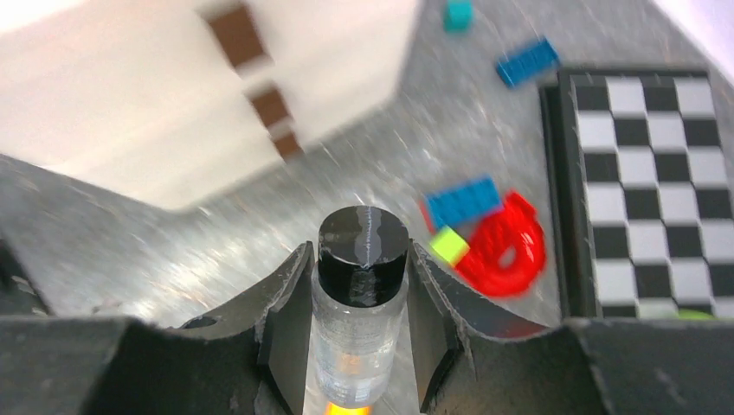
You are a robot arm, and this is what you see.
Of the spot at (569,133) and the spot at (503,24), the spot at (569,133) is higher.
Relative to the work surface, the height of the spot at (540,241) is 17 millimeters.
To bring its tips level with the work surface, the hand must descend 214 millimeters.
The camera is 364 millimeters above the work surface.
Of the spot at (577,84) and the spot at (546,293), the spot at (577,84) is higher.
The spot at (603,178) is 37 millimeters above the work surface.
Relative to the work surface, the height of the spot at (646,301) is 38 millimeters.
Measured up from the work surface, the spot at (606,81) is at 38 millimeters.
